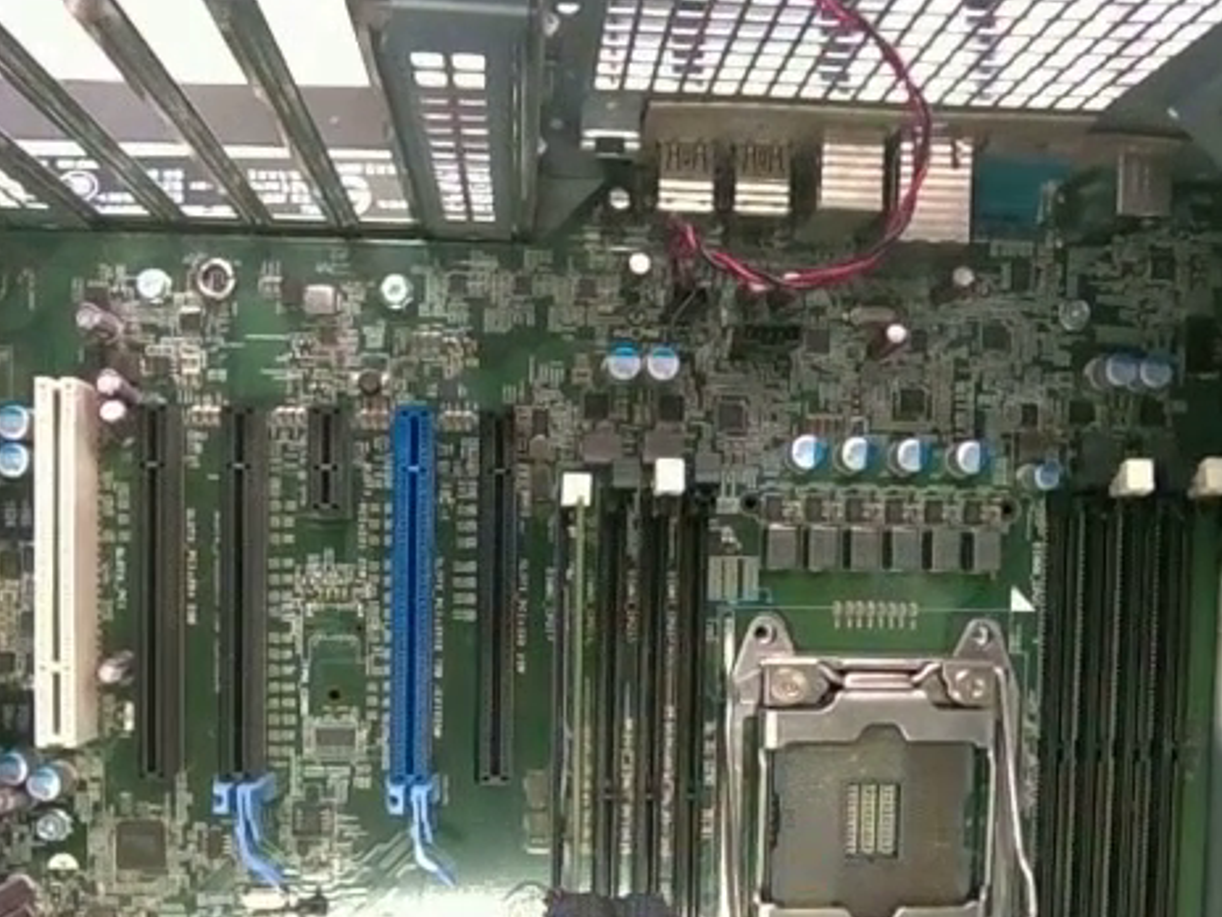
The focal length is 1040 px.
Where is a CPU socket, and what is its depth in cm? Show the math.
Location: (875, 868)
Opposite edges: (722, 811), (1020, 819)
Apparent size = sqrt((1020 - 722)^2 + (819 - 811)^2) = 298 px
Real size ≈ 7.8 cm
Distance = focal length * real size / apparent size = 1040 * 7.8 / 298 = 27.2 cm
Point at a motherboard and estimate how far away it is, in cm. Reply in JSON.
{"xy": [425, 602], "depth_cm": 25.2}
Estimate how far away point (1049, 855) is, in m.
0.266
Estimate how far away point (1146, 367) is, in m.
0.258
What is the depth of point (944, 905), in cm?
26.6
